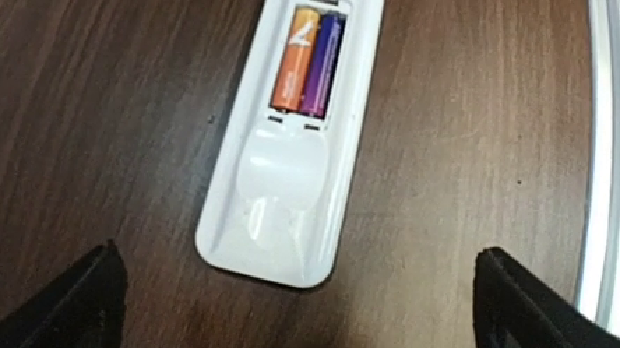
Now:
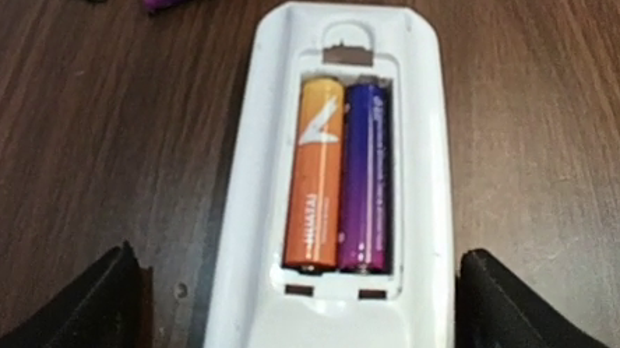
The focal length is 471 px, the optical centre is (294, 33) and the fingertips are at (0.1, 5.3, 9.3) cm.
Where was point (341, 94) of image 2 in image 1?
[317, 19]
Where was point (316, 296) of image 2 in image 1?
[283, 123]
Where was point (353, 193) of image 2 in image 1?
[313, 75]
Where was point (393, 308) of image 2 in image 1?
[321, 136]
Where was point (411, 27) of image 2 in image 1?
out of view
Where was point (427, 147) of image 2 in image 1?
[359, 57]
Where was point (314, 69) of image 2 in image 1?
[304, 2]
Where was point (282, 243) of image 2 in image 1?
[271, 95]
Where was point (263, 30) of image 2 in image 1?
out of view
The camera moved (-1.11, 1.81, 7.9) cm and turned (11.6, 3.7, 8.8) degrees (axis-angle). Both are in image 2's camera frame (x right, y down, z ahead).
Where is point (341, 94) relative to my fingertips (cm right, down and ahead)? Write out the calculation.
Same point in image 1: (317, 19)
Lens distortion: small
Without the rotation = (317, 19) rotated by (-11.6, -3.7, -8.8) degrees = (292, 114)
Disparity in x = 292 - 341 = -49 px
Pixels from centre = 292 - 294 = -2 px
Depth = (focal length · move right - pixels from centre · move ahead) / disparity = (471 · (-1.11) - (-2) · 7.9) / (-49) = (-522.81 - (-15.8)) / (-49) = -507.01 / (-49) = 10.3 cm
Right of the camera = (x - centre x) · depth / focal length = (341 - 294) · 10.3 / 471 = 1.0 cm
Down from the camera = (y - centre y) · depth / focal length = (94 - 33) · 10.3 / 471 = 1.3 cm
Offset = (right, down, depth) - fingertips = (1.0, 1.3, 10.3) - (0.1, 5.3, 9.3) = (0.9, -4.0, 1.0) cm
Would closing now pinch that exact spot? no
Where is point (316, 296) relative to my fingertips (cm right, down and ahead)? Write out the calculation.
Same point in image 1: (283, 123)
Lens distortion: too large to triangulate
Depth by eye ≈ 7.7 cm
Right of the camera ≈ 0.4 cm
Down from the camera ≈ 4.8 cm
Offset = (right, down, depth) - fingertips = (0.4, 4.8, 7.7) - (0.1, 5.3, 9.3) = (0.3, -0.5, -1.6) cm
Would closing now pinch that exact spot? maybe
